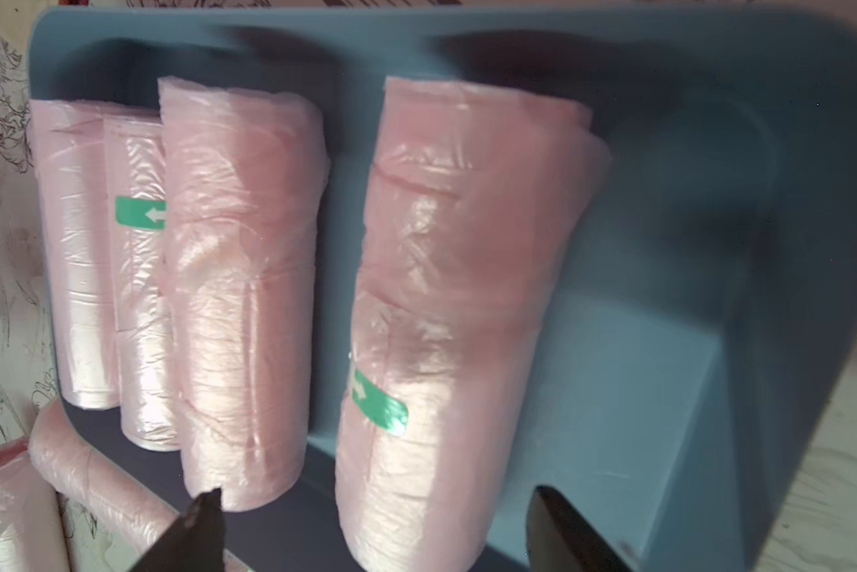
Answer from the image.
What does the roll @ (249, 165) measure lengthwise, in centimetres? approx. 13.4 centimetres
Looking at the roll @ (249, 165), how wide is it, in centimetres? approx. 4.6 centimetres
